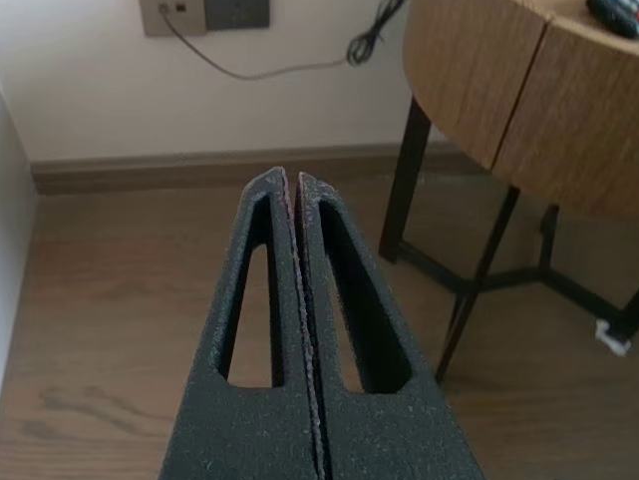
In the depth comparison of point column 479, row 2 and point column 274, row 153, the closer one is point column 479, row 2.
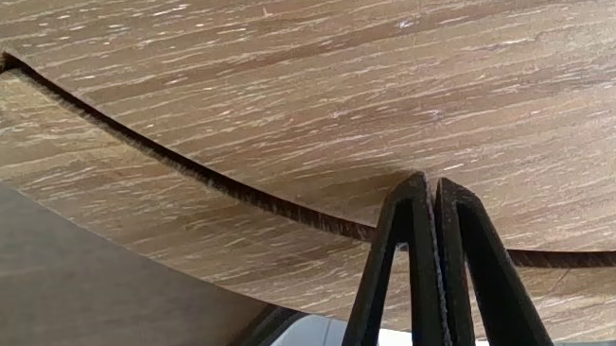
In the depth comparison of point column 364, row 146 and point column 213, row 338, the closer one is point column 364, row 146.
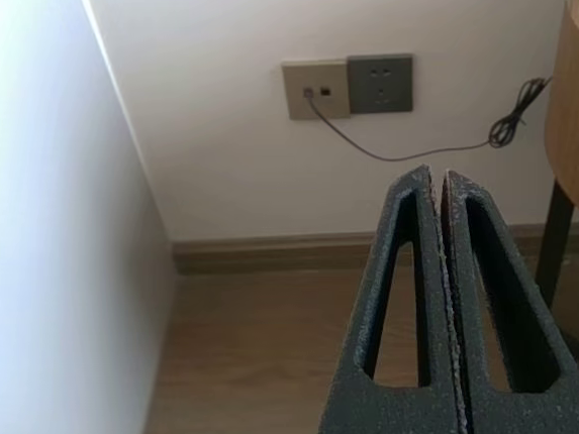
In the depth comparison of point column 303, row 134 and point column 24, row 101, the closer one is point column 24, row 101.
